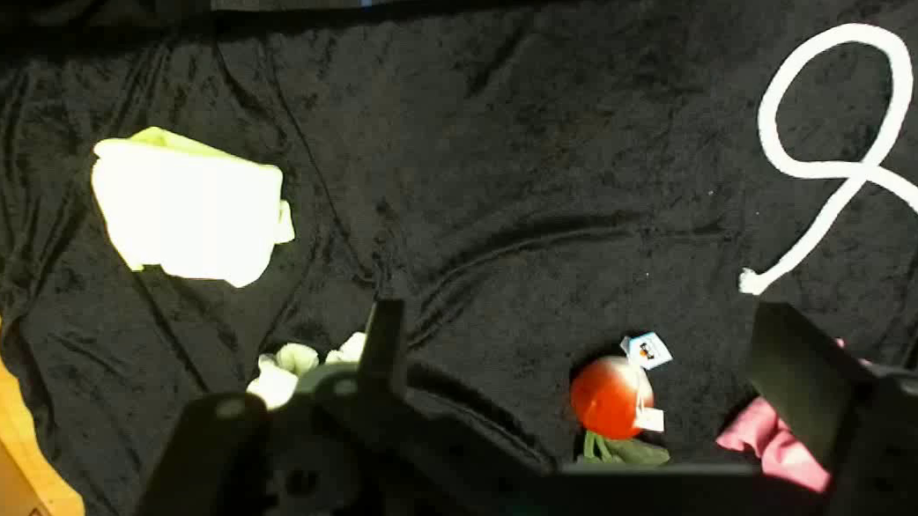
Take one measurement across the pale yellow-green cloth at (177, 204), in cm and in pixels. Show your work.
Real size ≈ 17.0 cm
Endpoints: (93, 191), (292, 222)
Size in the image = √((292 − 93)² + (222 − 191)²) = 201 px
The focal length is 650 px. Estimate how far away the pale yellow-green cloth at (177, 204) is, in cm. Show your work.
Distance from the camera = focal length × real size ÷ size in the image = 650 × 17.0 ÷ 201 = 55.0 cm
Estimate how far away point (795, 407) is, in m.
0.14
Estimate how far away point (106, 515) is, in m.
0.70
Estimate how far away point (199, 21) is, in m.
0.56
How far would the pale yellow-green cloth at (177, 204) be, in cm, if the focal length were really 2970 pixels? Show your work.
Distance from the camera = focal length × real size ÷ size in the image = 2970 × 17.0 ÷ 201 = 251.2 cm
